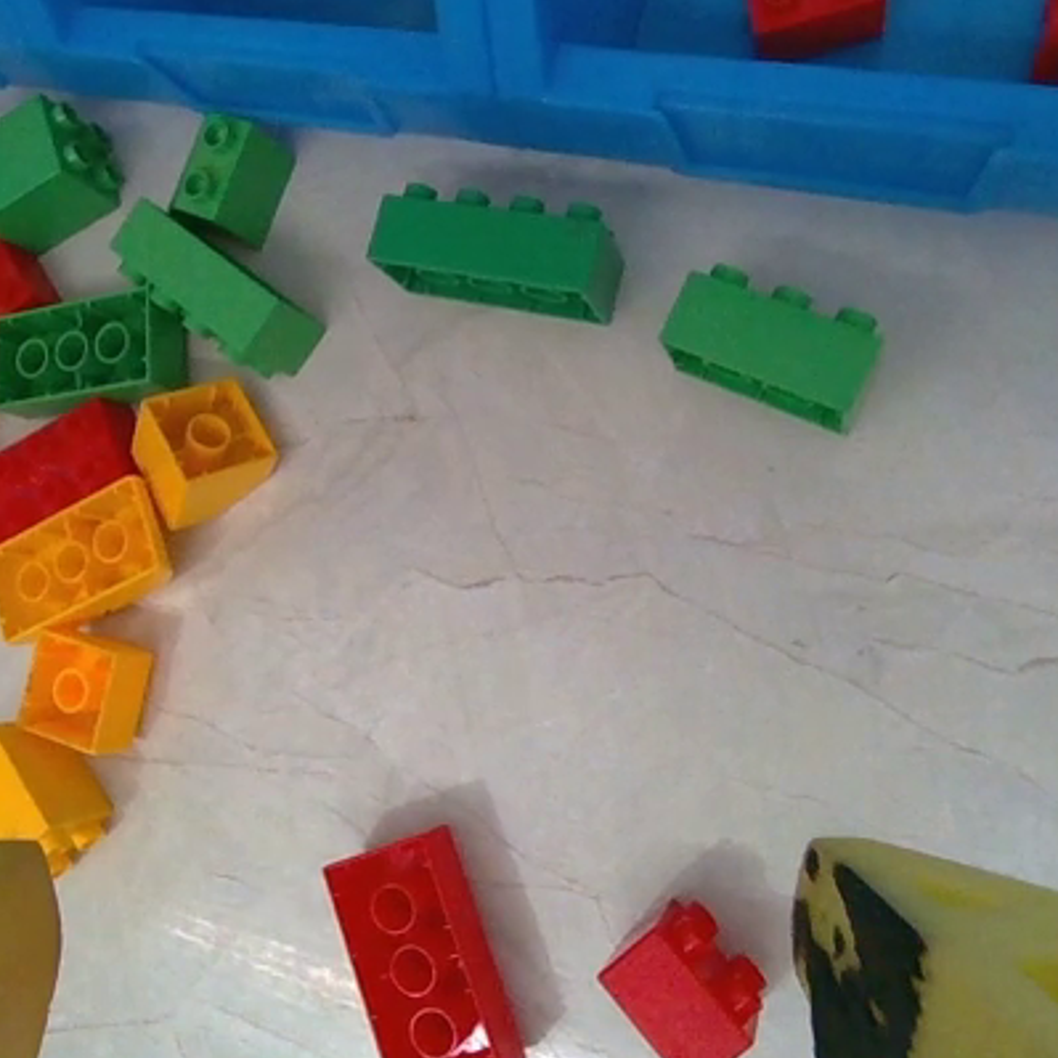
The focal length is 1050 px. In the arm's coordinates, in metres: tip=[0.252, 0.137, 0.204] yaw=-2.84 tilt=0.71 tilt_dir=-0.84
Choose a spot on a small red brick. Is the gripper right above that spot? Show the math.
Small red brick: at (685, 995)
Going straight down, the gripper lands at: (676, 755)
Error right in the picture ≈ 0.002 m
Error up in the picture ≈ -0.052 m
Picture right, in the arm's axes = (cos(yaw), sin(yaw)) = (cos(-2.84), sin(-2.84)) = (-0.955, -0.297)
Picture up, in the arm's axes = (-sin(yaw), cos(yaw)) = (0.297, -0.955)
Move = error right × picture right + error up × picture up = 0.002 × (-0.955, -0.297) + (-0.052) × (0.297, -0.955) = (-0.017, 0.049) m
Goal = tip + move = (0.252, 0.137) + (-0.017, 0.049) = (0.235, 0.186) m
Length of the move = √((-0.017)² + 0.049²) = 0.052 m
Lined up (within 0.02 m)? 0.052 ≥ 0.02, so no
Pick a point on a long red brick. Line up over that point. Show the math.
Long red brick: at (420, 963)
Going straight down, the gripper lands at: (676, 755)
Error right in the picture ≈ -0.067 m
Error up in the picture ≈ -0.053 m
Picture right, in the arm's axes = (cos(yaw), sin(yaw)) = (cos(-2.84), sin(-2.84)) = (-0.955, -0.297)
Picture up, in the arm's axes = (-sin(yaw), cos(yaw)) = (0.297, -0.955)
Move = error right × picture right + error up × picture up = -0.067 × (-0.955, -0.297) + (-0.053) × (0.297, -0.955) = (0.048, 0.071) m
Goal = tip + move = (0.252, 0.137) + (0.048, 0.071) = (0.300, 0.208) m
Length of the move = √(0.048² + 0.071²) = 0.086 m
Already lined up (within 0.02 m)? 0.086 ≥ 0.02, so no
